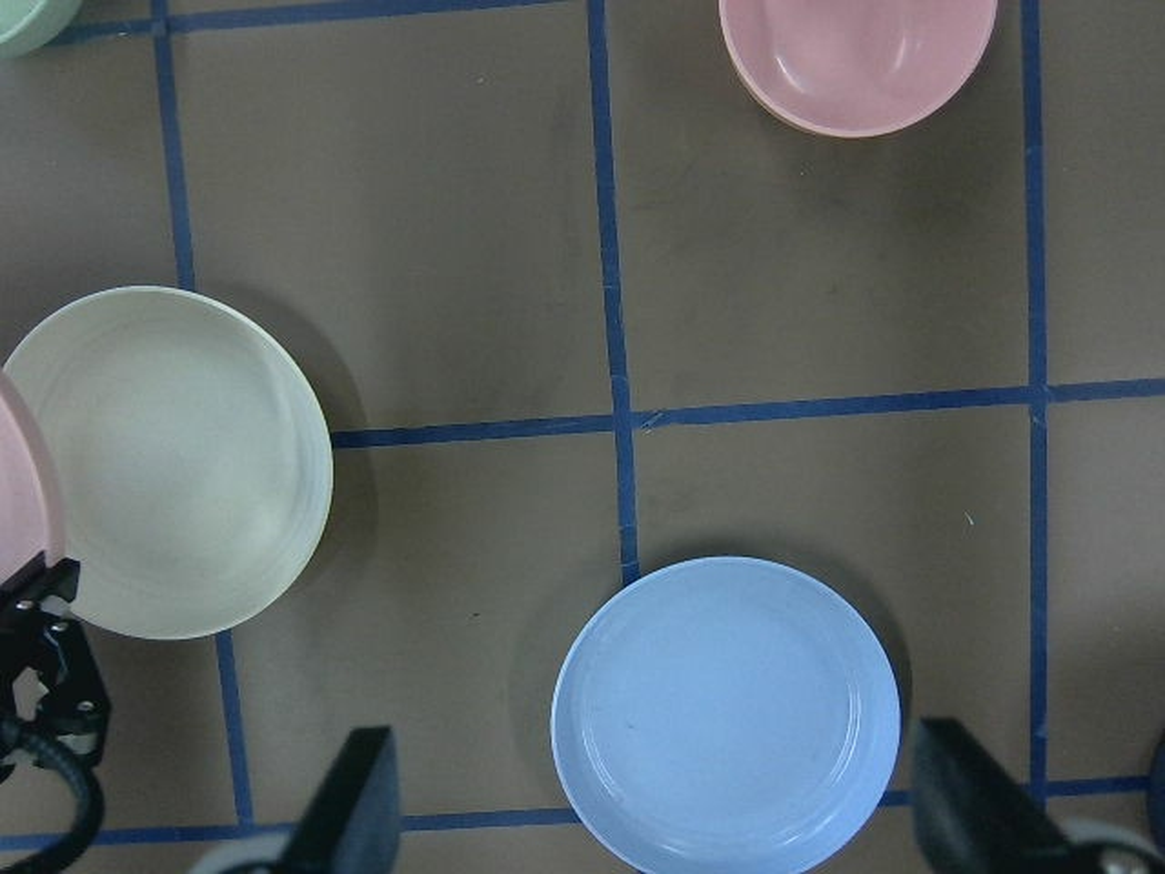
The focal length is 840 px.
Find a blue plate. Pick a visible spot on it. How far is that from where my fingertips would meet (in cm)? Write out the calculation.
Where the fingertips would meet: pixel (650, 747), depth ≈ 16.0 cm
Blue plate: pixel (725, 720), depth ≈ 51.1 cm
Forward = object depth - fingertip depth = 51.1 - 16.0 = 35.1 cm
Right of the fingertips ≈ 6.9 cm
Down from the fingertips ≈ 11.5 cm
Total distance = √(forward² + right² + down²) = √(35.1² + 6.9² + 11.5²) = 37.6 cm
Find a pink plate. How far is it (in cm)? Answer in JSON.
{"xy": [843, 68], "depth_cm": 46.5}
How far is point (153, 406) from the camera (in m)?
0.49
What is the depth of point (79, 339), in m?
0.48
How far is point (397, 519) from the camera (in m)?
0.50
